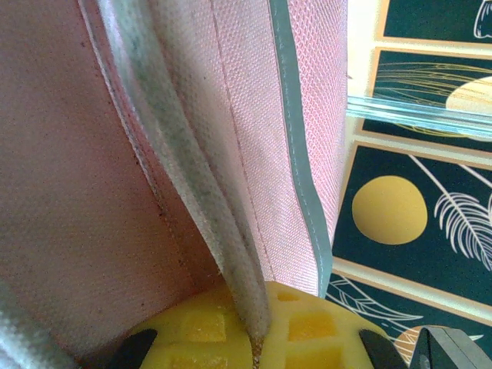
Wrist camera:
For alignment with the student bag @ x=76, y=193, would you move the gripper left or right? Answer in a sentence.
With respect to the fingers, the student bag @ x=76, y=193 is located on the left.
Estimate the distance between the camera and the student bag @ x=76, y=193. Answer in a sentence.
The camera's distance to the student bag @ x=76, y=193 comes out to 5.8 cm.
In the gripper frame, how far must I translate up or down so I'm aligned with the student bag @ x=76, y=193? Answer in a sentence.
From the hand camera's perspective, the student bag @ x=76, y=193 is offset from the gripper centerline by 4.5 cm up.
